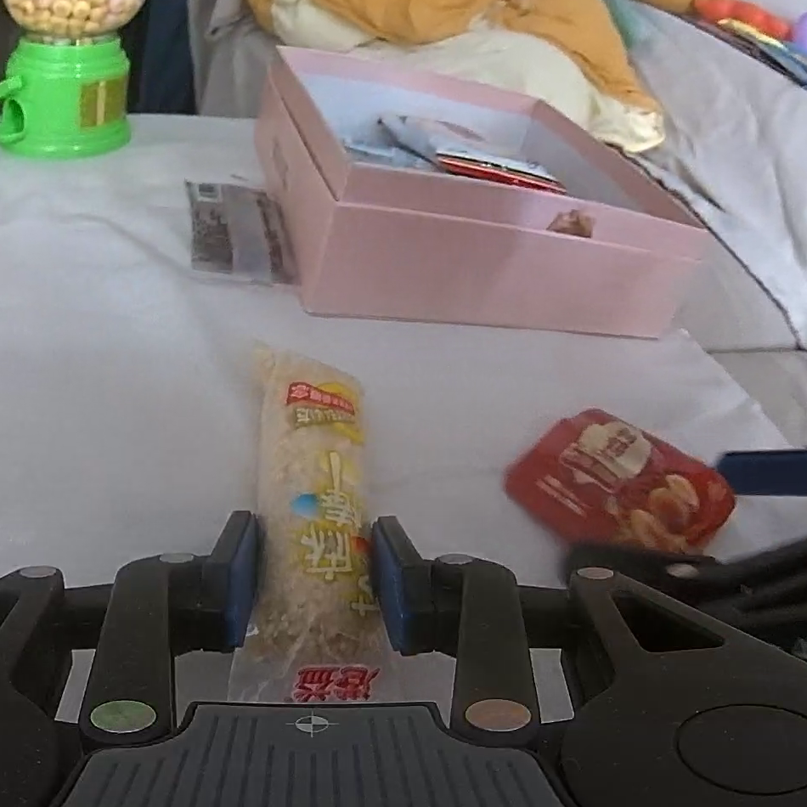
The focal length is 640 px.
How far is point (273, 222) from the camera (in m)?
0.291
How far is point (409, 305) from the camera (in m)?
0.262
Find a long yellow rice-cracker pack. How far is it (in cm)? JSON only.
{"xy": [314, 489], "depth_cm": 14.6}
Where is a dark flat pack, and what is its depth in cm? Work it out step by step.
Pixel: (236, 230)
Edge pixels: (190, 234), (284, 230)
Apparent span = √((284 − 190)² + (234 − 230)²) = 94 px
Actual span ≈ 4.3 cm
Distance from the camera = focal length × actual span / apparent span = 640 × 4.3 / 94 = 29.3 cm
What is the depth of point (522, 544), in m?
0.186
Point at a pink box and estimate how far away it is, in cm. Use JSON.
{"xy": [487, 260], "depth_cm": 25.7}
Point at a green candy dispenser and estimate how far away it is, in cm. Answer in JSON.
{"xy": [70, 39], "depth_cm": 30.3}
